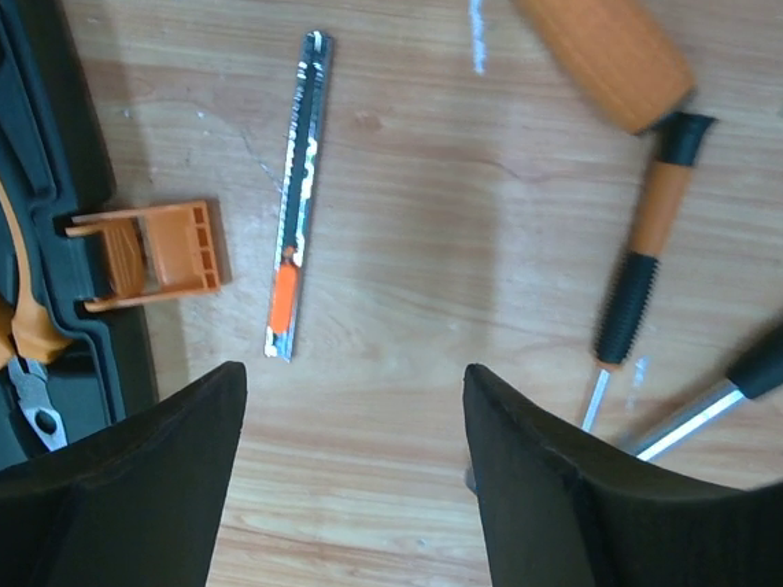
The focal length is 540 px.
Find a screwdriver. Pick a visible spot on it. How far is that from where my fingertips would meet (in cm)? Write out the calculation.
Where the fingertips would meet: pixel (352, 378), depth ≈ 14.9 cm
Screwdriver: pixel (668, 181), depth ≈ 18.0 cm
Forward = object depth - fingertip depth = 18.0 - 14.9 = 3.1 cm
Right of the fingertips ≈ 10.6 cm
Down from the fingertips ≈ -6.2 cm
Straight-line distance = √(forward² + right² + down²) = √(3.1² + 10.6² + (-6.2)²) = 12.7 cm
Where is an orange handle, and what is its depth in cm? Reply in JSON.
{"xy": [597, 29], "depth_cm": 15.6}
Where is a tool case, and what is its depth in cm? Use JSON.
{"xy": [13, 78], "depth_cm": 17.3}
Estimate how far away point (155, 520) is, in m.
0.090
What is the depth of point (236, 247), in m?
0.214
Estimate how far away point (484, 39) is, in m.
0.182
